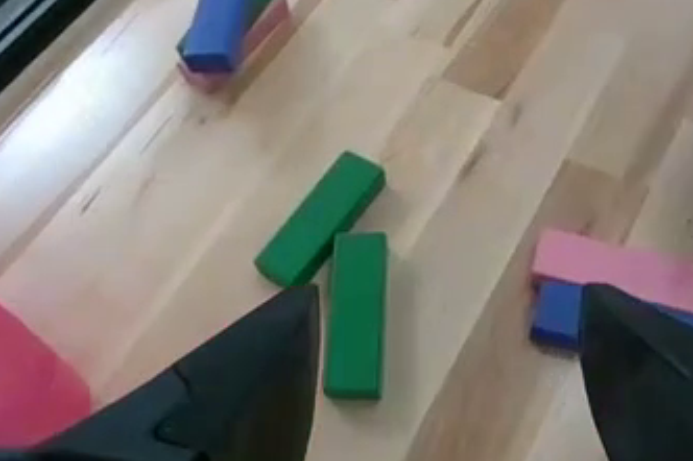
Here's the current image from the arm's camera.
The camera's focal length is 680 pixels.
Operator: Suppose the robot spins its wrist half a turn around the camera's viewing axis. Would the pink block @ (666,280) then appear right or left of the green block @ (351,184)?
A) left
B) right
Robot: A) left
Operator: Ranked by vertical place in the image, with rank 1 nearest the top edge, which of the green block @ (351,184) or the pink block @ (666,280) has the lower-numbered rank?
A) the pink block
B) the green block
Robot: B) the green block
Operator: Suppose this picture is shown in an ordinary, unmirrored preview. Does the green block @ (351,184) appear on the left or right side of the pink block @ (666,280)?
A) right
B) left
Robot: B) left
